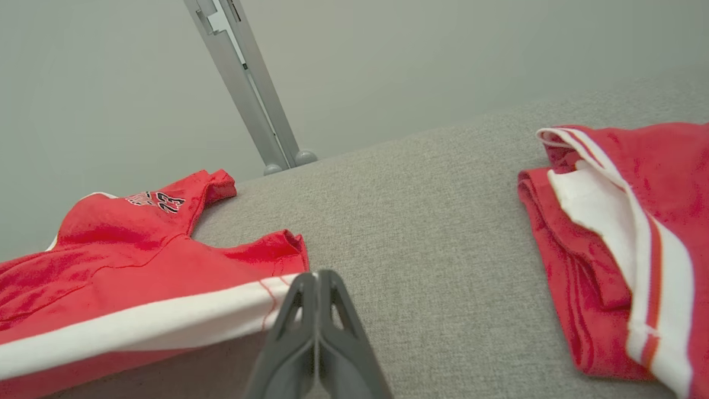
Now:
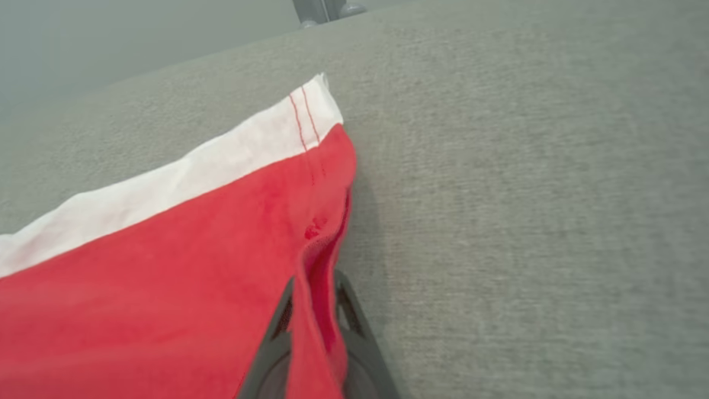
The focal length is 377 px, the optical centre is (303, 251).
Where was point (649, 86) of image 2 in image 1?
[414, 214]
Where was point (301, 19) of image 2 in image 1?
[266, 163]
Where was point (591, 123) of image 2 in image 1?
[381, 236]
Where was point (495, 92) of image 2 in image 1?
[339, 222]
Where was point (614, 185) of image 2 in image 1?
[382, 269]
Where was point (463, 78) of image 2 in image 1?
[325, 214]
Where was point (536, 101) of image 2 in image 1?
[358, 226]
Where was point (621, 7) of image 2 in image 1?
[417, 167]
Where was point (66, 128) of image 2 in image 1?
hidden
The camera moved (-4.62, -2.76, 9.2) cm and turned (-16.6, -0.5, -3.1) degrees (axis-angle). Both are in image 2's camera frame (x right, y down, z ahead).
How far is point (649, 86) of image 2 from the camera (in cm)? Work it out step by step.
Match in image 1: (414, 214)
Lens distortion: too large to triangulate
Depth by eye ≈ 12.6 cm
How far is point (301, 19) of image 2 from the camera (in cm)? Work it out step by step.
Match in image 1: (266, 163)
Lens distortion: small
Corrected for the turn = (266, 163) rotated by (16.6, 0.5, 3.1) degrees = (274, 34)
Parallax in x = 274 - 301 = -27 px
Pixels from centre = 274 - 303 = -29 px
Depth = (focal length · move right - pixels from centre · move ahead) / parallax = (377 · (-4.62) - (-29) · 9.2) / (-27) = (-1741.74 - (-266.8)) / (-27) = -1474.94 / (-27) = 54.6 cm
